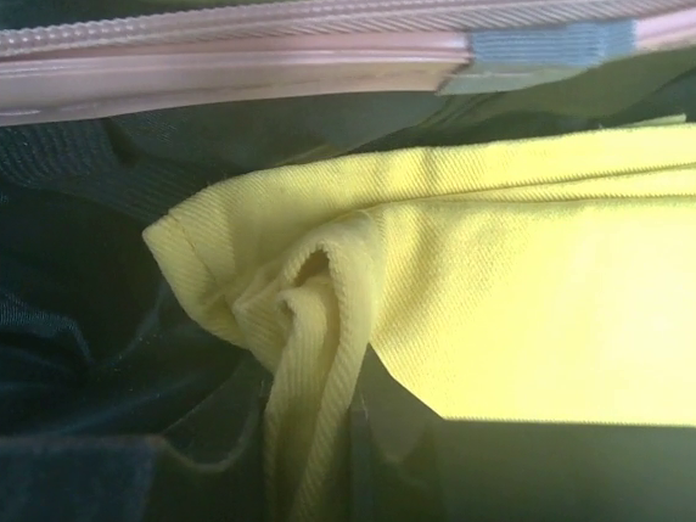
Is distance camera to the yellow cloth at pixel <585, 285> smaller than 0.4 metres?

yes

For this image, determine the depth of the spot at pixel <180, 162>. Use m.

It's about 0.117 metres away.

The spot at pixel <301, 253> vs the spot at pixel <480, 186>, which is nearer the lens?

The spot at pixel <301, 253> is the nearer one.

From this vantage point, how far off is the spot at pixel <185, 278>, in m?

0.123 metres or so.

Is the spot at pixel <427, 108> at a shallower depth than the spot at pixel <622, 347>?

yes

